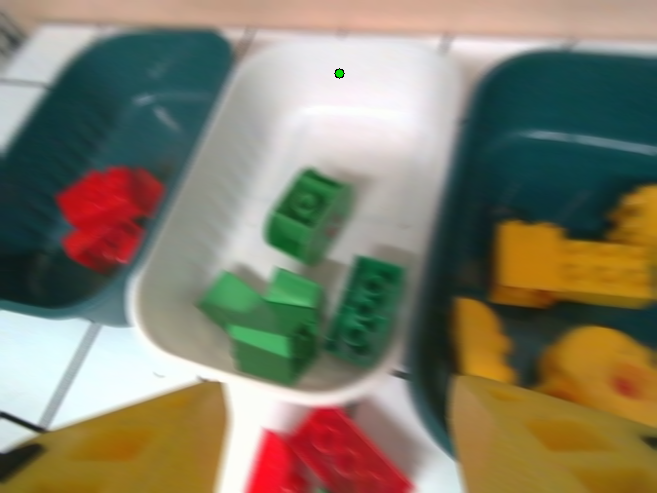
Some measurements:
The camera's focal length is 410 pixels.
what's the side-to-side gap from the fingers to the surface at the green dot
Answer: 0.5cm right
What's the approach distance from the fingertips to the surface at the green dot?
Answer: Around 26.5cm
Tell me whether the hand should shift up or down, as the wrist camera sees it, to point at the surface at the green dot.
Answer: Up
